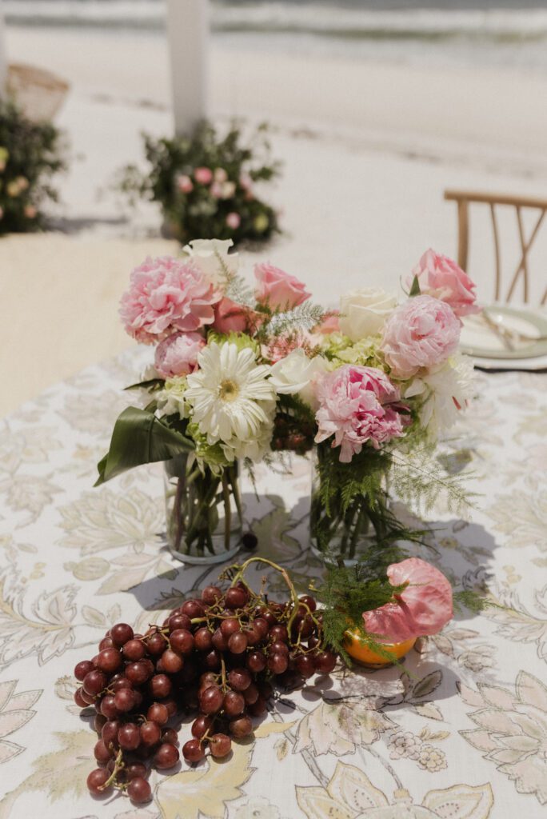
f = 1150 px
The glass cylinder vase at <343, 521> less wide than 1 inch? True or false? False
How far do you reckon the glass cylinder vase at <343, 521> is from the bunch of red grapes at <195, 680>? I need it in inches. 9.4 inches
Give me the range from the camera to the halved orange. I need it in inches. 41.5 inches
